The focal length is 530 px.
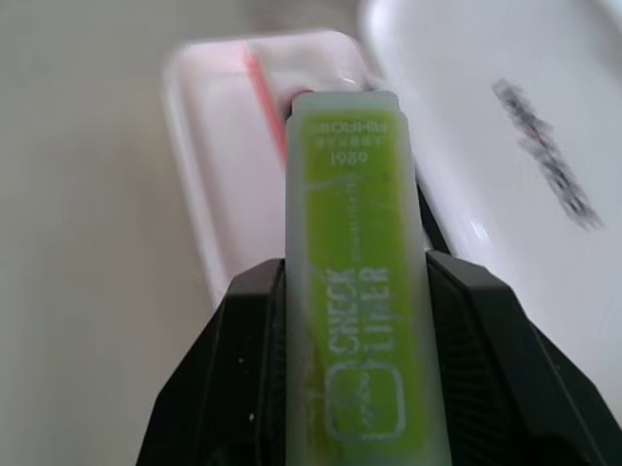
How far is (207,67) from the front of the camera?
22.9 cm

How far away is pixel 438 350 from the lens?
0.258 feet

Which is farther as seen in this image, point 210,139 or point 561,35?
point 210,139

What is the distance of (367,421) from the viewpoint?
7.3 centimetres

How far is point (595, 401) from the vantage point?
61mm

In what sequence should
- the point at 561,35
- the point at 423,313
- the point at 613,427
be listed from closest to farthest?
the point at 613,427, the point at 423,313, the point at 561,35

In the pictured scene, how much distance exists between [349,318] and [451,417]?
20mm

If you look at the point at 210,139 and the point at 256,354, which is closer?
the point at 256,354

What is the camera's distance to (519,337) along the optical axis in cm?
6.6

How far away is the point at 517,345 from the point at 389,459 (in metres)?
0.024

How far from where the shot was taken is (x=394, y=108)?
4.11 inches

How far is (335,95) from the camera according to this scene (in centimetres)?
10.6

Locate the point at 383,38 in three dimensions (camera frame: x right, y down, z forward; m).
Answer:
(0.033, -0.087, 0.234)

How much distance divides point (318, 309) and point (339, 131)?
37mm

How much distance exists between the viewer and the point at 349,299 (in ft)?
0.269

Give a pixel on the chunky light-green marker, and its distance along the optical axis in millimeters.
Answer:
(353, 399), 75 millimeters

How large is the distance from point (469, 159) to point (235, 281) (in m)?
0.140

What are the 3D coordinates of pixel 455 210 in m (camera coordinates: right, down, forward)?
(0.057, -0.009, 0.206)
